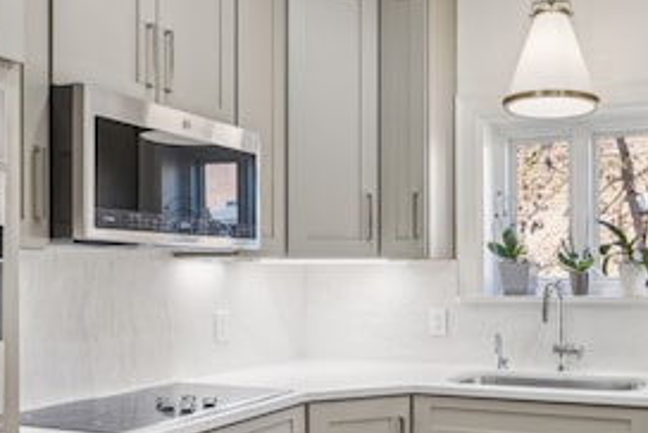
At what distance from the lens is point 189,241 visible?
8.54 ft

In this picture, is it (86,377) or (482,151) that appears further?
(482,151)

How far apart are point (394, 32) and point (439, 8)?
23cm

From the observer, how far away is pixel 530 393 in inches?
103

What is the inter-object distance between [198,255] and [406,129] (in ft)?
3.12

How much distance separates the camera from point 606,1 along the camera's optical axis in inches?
125

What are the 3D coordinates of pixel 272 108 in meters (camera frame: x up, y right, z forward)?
(0.40, -0.17, 3.14)

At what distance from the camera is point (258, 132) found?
3051mm

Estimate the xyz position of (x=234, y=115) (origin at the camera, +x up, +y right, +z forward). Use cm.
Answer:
(35, -29, 295)

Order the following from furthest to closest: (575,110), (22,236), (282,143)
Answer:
(282,143), (575,110), (22,236)

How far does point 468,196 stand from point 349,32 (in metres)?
0.84

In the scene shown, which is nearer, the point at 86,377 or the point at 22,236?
the point at 22,236

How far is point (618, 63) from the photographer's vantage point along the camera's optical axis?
124 inches

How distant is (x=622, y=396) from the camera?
7.96ft

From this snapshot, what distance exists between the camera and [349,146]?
3.26 meters

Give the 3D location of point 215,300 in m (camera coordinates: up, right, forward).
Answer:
(-0.34, -0.41, 3.31)

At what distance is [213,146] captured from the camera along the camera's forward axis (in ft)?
8.97

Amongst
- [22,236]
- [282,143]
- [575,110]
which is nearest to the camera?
[22,236]

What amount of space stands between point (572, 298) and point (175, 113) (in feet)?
5.45

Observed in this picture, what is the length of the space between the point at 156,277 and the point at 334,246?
67 centimetres

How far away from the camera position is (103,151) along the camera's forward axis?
235 cm

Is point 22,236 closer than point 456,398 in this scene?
Yes

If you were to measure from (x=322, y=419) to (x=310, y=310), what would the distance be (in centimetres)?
102
